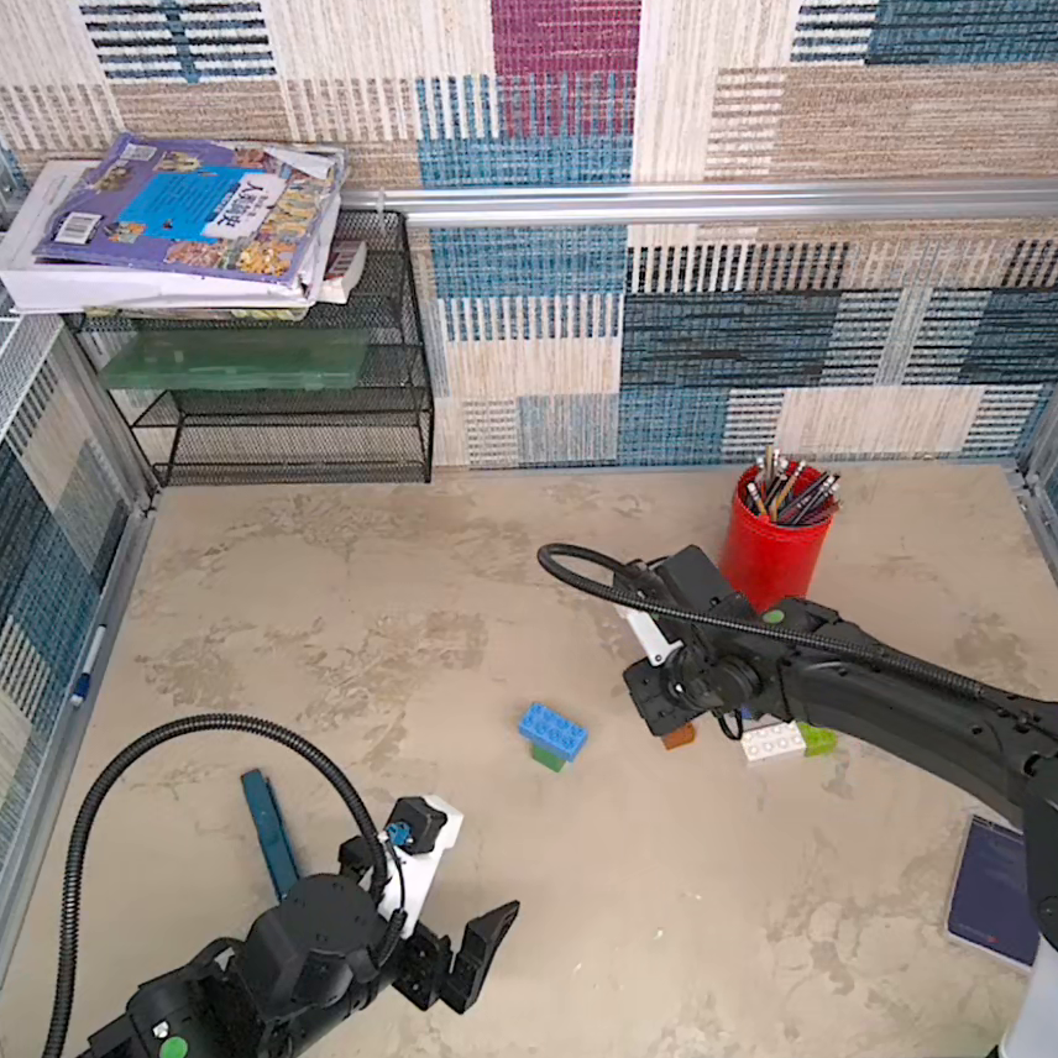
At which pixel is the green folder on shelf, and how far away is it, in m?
(126, 359), 1.004 m
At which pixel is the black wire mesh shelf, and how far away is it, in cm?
(333, 388), 96.1 cm
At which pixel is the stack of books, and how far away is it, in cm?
(152, 228), 80.6 cm
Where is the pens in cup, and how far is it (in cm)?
(791, 492), 103.9 cm
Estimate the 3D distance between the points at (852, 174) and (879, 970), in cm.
77.4
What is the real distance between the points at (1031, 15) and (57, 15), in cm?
86.3
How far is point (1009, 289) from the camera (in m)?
1.08
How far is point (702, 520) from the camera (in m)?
1.19
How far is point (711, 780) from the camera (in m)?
0.96
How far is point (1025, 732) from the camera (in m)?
0.52
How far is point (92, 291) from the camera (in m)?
0.81
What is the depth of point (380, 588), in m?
1.13
